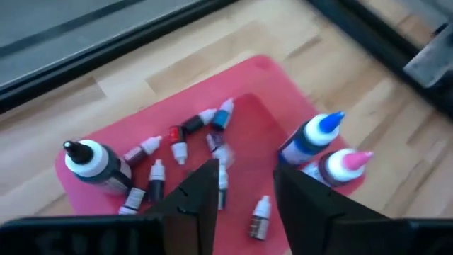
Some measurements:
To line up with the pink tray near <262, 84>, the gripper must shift right.
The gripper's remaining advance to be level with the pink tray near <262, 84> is 27.9 centimetres.
